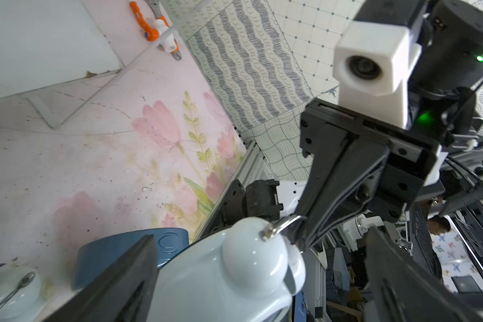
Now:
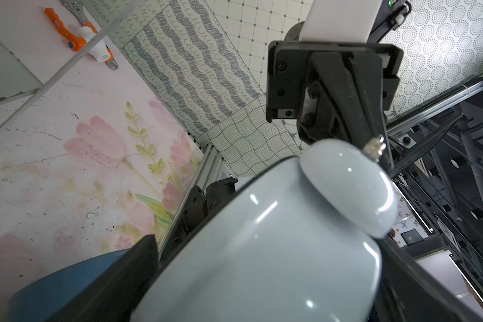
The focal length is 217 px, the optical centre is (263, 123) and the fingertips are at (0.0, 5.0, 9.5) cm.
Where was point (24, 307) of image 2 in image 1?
[87, 259]
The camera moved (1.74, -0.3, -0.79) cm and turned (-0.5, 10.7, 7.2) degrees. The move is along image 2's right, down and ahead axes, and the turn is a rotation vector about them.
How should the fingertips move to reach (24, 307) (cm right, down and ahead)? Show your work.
In image 1: (87, 259)
Lens distortion: small
With the camera's turn undone = (87, 259) rotated by (0.5, -10.7, -7.2) degrees = (32, 309)
Parallax in x = 32 - 24 = 8 px, too small to triangulate
Depth by eye: about 20.0 cm
Right of the camera: about -22.1 cm
Down from the camera: about 15.9 cm
From the fingertips = (right, down, depth) - fingertips = (-22.1, 15.9, 20.0) - (0.0, 5.0, 9.5) = (-22.1, 10.9, 10.5) cm
Between the fingers? no
